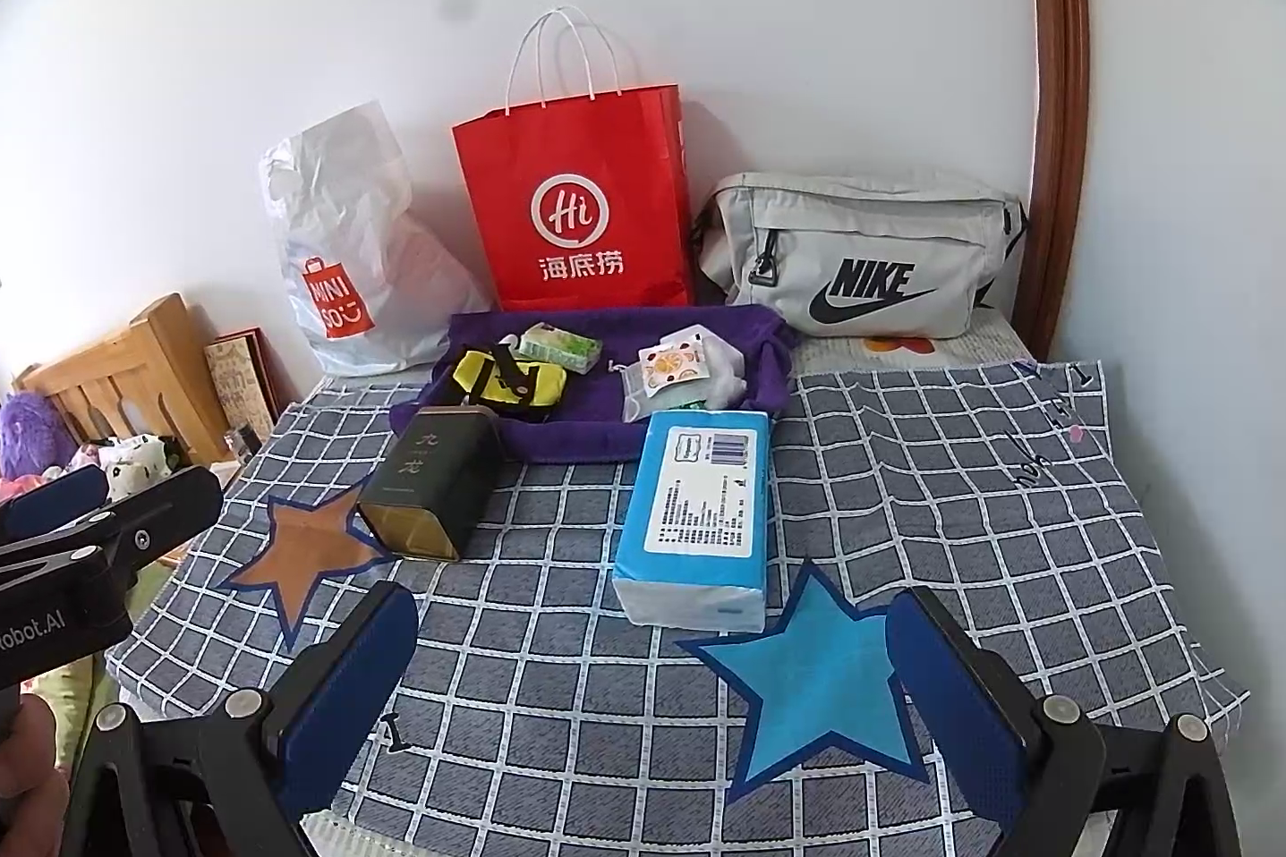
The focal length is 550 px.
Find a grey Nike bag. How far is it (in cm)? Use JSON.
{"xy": [866, 259], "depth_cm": 53.1}
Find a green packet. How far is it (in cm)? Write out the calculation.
Position in the image: (561, 347)
Endpoints: (519, 336), (598, 360)
Apparent size = √((598 - 519)² + (360 - 336)²) = 83 px
Actual size ≈ 8.5 cm
Depth = focal length × actual size / apparent size = 550 × 8.5 / 83 = 56.3 cm
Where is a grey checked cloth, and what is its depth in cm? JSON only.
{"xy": [598, 715], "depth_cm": 29.7}
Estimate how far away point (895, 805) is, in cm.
22.7
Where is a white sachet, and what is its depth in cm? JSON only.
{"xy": [677, 366], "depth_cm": 50.7}
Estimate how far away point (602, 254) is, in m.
0.584
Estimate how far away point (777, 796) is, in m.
0.244
